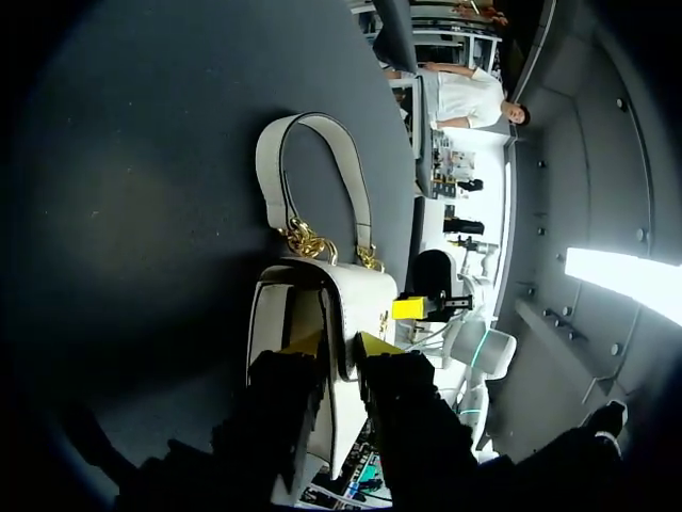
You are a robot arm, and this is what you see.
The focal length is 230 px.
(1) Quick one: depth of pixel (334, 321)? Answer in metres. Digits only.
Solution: 0.103
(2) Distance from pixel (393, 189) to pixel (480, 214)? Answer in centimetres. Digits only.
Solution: 452.1
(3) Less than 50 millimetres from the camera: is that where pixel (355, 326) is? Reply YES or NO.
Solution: NO
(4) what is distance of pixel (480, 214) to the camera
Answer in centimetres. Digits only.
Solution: 395.8
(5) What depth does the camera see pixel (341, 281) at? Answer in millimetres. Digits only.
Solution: 109
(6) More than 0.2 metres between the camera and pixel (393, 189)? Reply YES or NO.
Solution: YES
